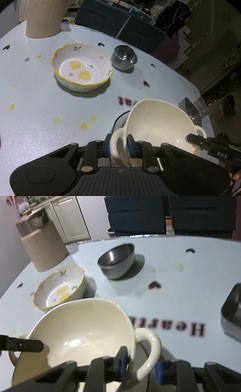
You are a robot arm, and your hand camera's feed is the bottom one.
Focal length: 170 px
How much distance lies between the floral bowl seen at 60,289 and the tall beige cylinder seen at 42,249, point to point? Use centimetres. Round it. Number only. 21
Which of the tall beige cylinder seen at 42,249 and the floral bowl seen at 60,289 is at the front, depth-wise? floral bowl
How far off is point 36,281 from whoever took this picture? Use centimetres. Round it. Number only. 56
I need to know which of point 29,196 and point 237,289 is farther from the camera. point 29,196
